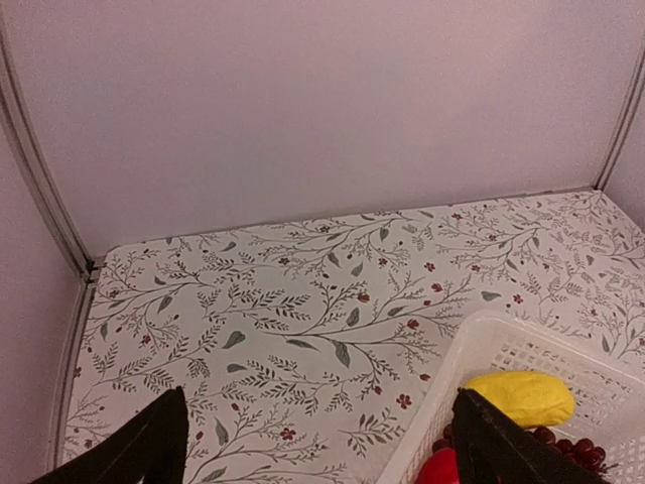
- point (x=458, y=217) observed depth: 23 inches.
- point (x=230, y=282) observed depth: 18 inches.
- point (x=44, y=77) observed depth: 13 inches.
